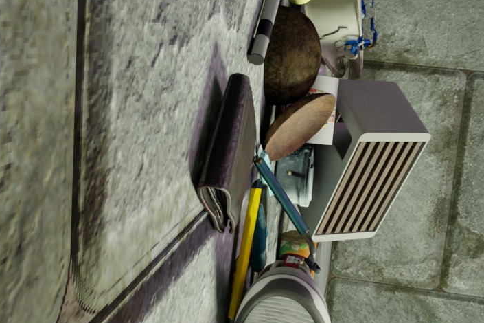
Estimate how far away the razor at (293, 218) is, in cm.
70.8
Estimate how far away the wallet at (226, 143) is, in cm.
52.8
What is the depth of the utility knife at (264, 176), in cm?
75.8
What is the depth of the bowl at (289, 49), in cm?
75.9
